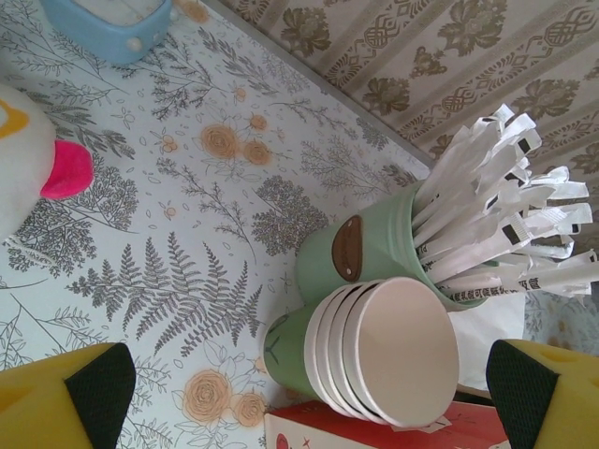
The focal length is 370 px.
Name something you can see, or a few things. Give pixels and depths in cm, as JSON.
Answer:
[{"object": "stacked cups", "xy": [374, 351], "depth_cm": 24.1}]

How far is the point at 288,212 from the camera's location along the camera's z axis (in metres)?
0.394

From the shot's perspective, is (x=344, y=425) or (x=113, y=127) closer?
(x=344, y=425)

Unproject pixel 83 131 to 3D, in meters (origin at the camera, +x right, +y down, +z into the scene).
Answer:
(-0.186, -0.080, 0.307)

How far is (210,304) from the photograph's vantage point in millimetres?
322

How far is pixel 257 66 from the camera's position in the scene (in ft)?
1.412

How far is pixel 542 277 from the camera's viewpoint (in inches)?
7.28

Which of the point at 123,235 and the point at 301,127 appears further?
the point at 301,127

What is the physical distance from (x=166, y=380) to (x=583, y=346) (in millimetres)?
712

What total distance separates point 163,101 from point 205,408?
282 mm

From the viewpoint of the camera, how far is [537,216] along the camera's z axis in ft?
0.617

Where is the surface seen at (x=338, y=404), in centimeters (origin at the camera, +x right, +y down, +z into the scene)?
(2.3, 11.5, 23.3)

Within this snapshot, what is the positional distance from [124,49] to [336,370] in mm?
312

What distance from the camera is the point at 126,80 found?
1.116 ft

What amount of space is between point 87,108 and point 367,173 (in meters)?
0.319

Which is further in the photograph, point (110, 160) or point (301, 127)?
point (301, 127)

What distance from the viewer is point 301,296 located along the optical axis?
0.372m

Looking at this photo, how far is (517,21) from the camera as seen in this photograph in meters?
0.388
